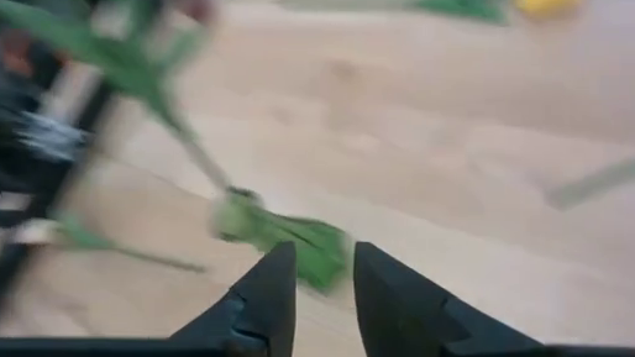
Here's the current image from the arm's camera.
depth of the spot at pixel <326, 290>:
34.2 centimetres
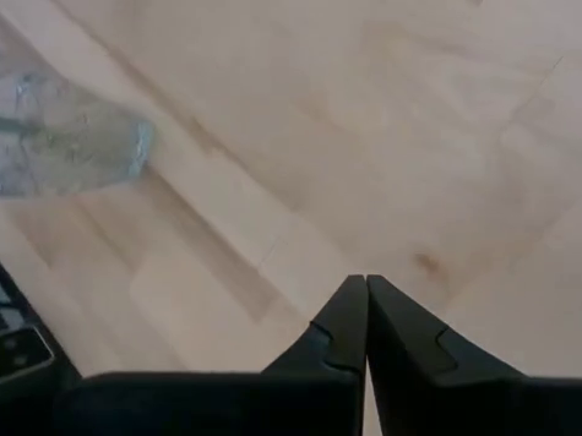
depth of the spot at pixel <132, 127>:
27.3 centimetres
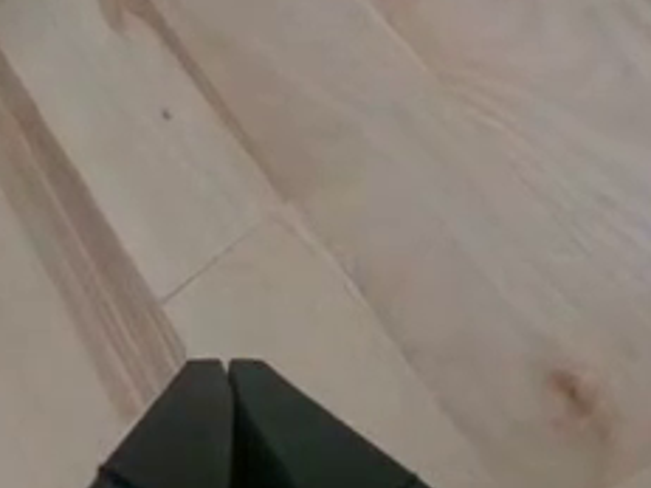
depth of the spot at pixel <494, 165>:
23.1 centimetres
